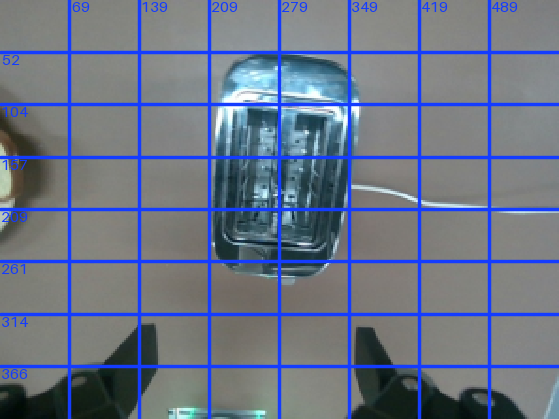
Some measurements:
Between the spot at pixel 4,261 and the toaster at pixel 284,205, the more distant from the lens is the spot at pixel 4,261.
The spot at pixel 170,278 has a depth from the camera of 0.600 m.
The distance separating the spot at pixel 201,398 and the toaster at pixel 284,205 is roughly 0.502 m.
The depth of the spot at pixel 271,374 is 0.655 m.
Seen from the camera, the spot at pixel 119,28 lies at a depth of 0.496 m.
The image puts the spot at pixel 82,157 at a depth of 0.544 m.
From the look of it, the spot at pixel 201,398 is 0.669 m from the camera.
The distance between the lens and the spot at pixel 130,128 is 0.533 m.
